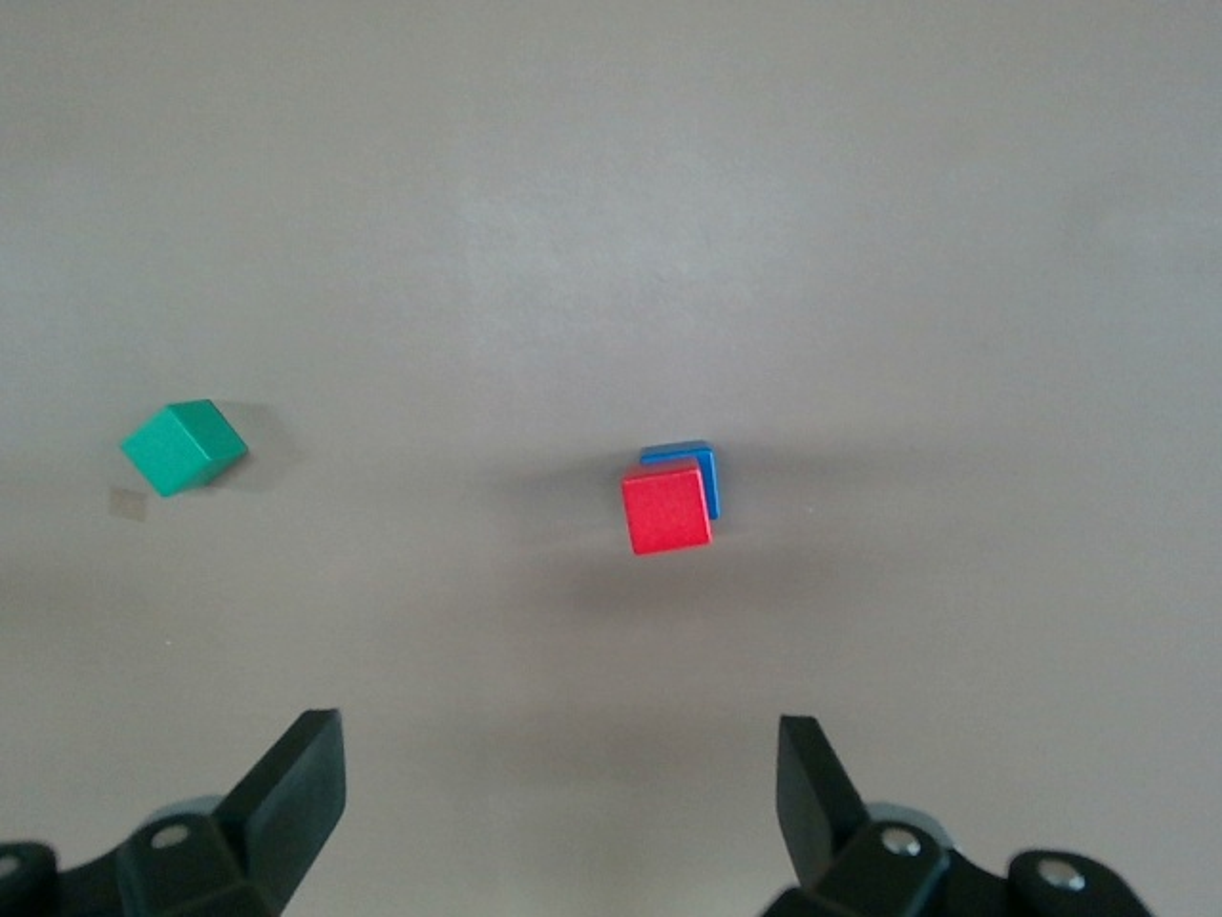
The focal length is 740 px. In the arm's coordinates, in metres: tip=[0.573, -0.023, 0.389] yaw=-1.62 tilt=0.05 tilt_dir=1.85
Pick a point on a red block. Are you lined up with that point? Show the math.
Red block: pixel (663, 495)
Spot straight below the gripper: (622, 472)
Gap right in the picture ≈ 0.028 m
Gap up in the picture ≈ 0.000 m
Picture right, in the arm's axes = (cos(yaw), sin(yaw)) = (cos(-1.62), sin(-1.62)) = (-0.049, -0.999)
Picture up, in the arm's axes = (-sin(yaw), cos(yaw)) = (0.999, -0.049)
Move = gap right × picture right + gap up × picture up = 0.028 × (-0.049, -0.999) + 0.000 × (0.999, -0.049) = (-0.001, -0.028) m
New position = tip + move = (0.573, -0.023) + (-0.001, -0.028) = (0.572, -0.051) m
Distance to move = √((-0.001)² + (-0.028)²) = 0.028 m
Lined up (within 0.02 m)? 0.028 ≥ 0.02, so no
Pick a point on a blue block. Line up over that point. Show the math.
Blue block: pixel (697, 449)
Spot straight below the gripper: (622, 472)
Gap right in the picture ≈ 0.053 m
Gap up in the picture ≈ 0.022 m
Picture right, in the arm's axes = (cos(yaw), sin(yaw)) = (cos(-1.62), sin(-1.62)) = (-0.049, -0.999)
Picture up, in the arm's axes = (-sin(yaw), cos(yaw)) = (0.999, -0.049)
Move = gap right × picture right + gap up × picture up = 0.053 × (-0.049, -0.999) + 0.022 × (0.999, -0.049) = (0.019, -0.054) m
New position = tip + move = (0.573, -0.023) + (0.019, -0.054) = (0.592, -0.077) m
Distance to move = √(0.019² + (-0.054)²) = 0.057 m
Lined up to begin with (within 0.02 m)? 0.057 ≥ 0.02, so no
